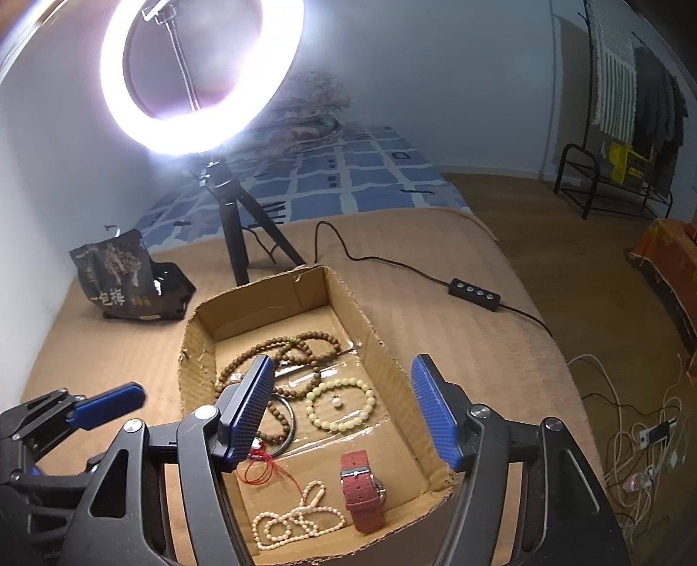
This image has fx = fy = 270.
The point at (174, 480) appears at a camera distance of 0.178 m.
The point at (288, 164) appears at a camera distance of 0.819 m.
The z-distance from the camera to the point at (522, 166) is 1.384 m.
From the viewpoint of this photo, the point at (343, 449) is 0.201 m away.
